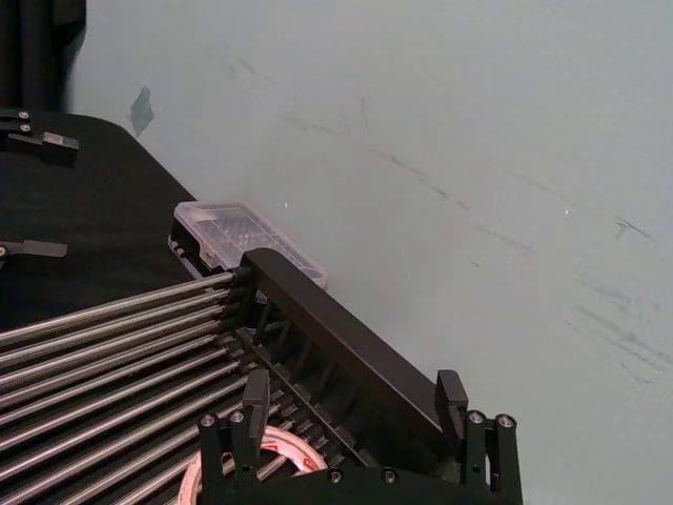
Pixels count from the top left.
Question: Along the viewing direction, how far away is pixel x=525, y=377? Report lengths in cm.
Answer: That's 31.0 centimetres.

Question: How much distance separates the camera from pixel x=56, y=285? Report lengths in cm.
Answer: Its depth is about 34.7 centimetres.

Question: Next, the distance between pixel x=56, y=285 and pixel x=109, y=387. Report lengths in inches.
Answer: Straight line: 5.0 inches.

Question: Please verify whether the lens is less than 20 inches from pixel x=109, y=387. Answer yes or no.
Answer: yes

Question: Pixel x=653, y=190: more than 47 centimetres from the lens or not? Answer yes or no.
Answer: no

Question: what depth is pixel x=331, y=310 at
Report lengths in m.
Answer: About 0.300 metres.

